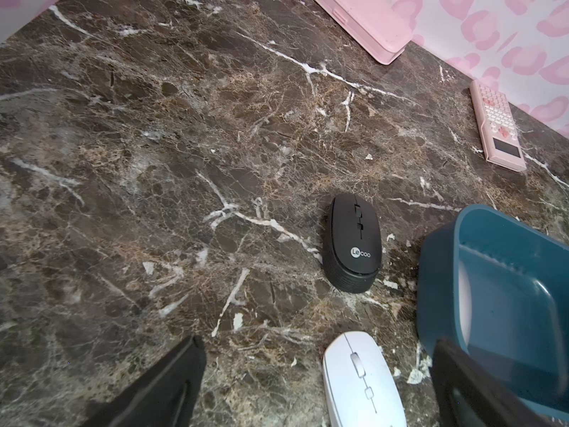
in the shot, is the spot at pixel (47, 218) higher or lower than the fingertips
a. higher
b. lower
a. higher
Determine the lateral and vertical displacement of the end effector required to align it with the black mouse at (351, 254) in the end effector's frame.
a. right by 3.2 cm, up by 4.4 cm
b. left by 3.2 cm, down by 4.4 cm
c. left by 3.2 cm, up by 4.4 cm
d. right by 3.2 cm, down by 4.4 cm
d. right by 3.2 cm, down by 4.4 cm
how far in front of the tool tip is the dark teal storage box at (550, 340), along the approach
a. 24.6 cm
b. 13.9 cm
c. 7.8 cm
b. 13.9 cm
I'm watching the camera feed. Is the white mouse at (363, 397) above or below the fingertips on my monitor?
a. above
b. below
b. below
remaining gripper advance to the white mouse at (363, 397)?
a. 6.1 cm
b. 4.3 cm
b. 4.3 cm
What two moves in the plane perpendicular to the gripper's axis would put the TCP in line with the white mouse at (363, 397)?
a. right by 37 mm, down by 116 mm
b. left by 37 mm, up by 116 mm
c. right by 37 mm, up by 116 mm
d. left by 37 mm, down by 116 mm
a. right by 37 mm, down by 116 mm
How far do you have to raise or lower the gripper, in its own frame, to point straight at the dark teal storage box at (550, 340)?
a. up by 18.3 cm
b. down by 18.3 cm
b. down by 18.3 cm
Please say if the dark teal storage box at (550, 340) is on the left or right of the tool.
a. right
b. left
a. right
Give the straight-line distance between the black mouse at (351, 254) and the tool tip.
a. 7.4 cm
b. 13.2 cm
b. 13.2 cm
